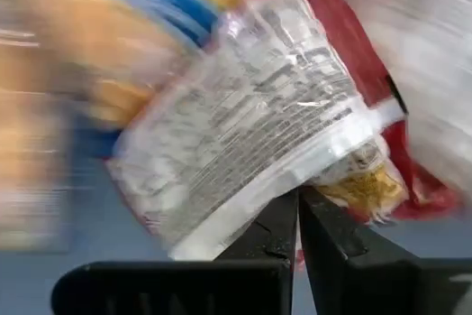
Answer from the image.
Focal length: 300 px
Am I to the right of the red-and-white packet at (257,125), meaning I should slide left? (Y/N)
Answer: Y
